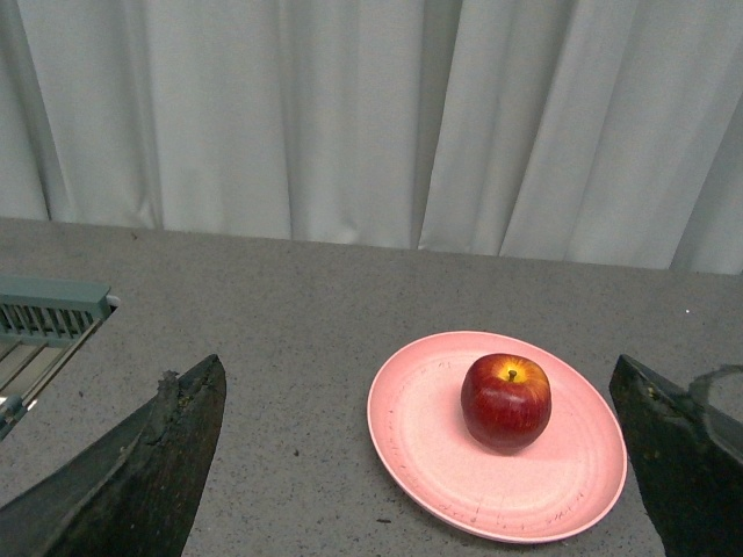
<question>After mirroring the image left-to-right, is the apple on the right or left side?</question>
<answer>left</answer>
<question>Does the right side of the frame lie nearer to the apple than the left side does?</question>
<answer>yes</answer>
